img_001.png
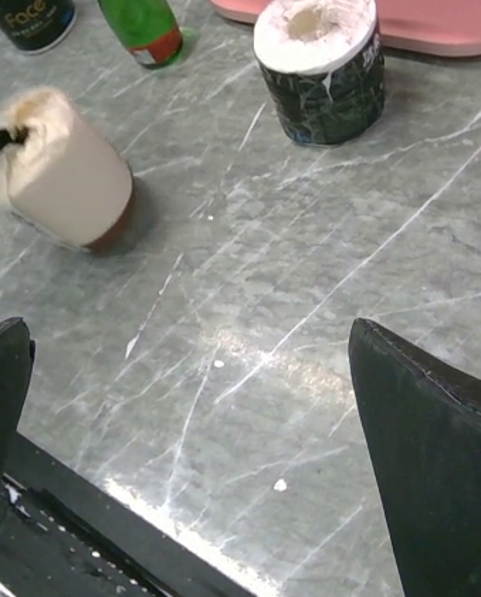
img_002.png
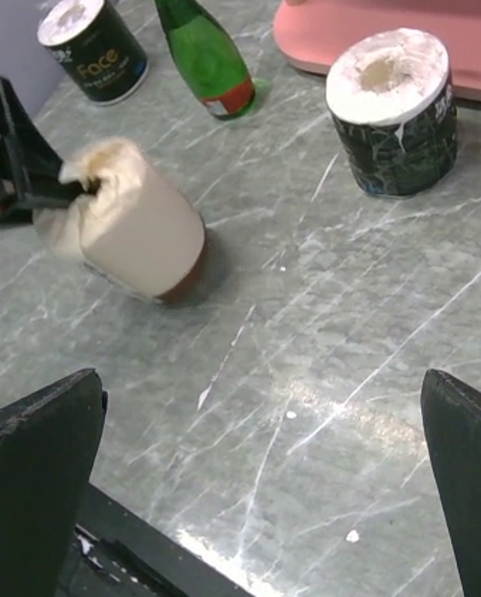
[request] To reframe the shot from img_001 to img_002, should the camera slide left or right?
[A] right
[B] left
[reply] [B] left
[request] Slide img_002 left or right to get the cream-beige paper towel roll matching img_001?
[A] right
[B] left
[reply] [B] left
